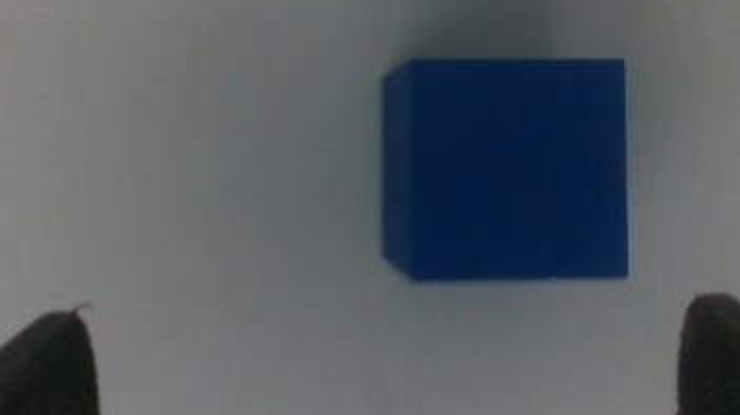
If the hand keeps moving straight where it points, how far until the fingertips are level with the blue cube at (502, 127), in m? 0.101 m.
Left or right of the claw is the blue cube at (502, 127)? Right.
